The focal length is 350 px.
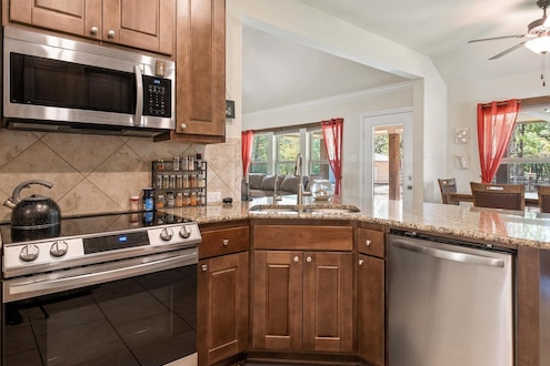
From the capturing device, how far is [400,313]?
1.89 meters

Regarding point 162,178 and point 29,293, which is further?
point 162,178

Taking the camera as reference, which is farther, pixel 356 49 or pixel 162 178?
pixel 356 49

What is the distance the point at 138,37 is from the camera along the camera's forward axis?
2.02 metres

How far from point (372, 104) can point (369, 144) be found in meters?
0.67

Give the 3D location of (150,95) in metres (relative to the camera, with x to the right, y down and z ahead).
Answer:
(-0.71, -0.50, 2.06)

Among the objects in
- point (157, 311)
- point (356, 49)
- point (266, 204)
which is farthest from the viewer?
point (356, 49)

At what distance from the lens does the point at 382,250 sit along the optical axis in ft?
6.46

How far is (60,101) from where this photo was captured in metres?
1.79

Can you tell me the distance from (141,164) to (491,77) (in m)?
4.70

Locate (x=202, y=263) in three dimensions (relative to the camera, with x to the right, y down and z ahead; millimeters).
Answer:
(-394, 442, 2014)

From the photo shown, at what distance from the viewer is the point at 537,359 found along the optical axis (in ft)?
4.63

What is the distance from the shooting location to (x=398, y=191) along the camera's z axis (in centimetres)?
542

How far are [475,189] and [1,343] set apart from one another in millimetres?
3436

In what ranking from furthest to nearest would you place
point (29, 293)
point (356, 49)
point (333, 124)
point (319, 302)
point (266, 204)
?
point (333, 124), point (356, 49), point (266, 204), point (319, 302), point (29, 293)

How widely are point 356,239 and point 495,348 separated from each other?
0.85 meters

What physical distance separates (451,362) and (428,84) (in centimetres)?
408

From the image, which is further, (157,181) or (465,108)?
(465,108)

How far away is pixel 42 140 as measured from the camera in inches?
82.0

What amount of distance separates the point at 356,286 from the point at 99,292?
1349 millimetres

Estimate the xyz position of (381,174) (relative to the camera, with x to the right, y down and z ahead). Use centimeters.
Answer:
(176, -14, 573)

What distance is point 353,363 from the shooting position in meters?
2.20

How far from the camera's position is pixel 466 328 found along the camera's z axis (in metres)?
1.60
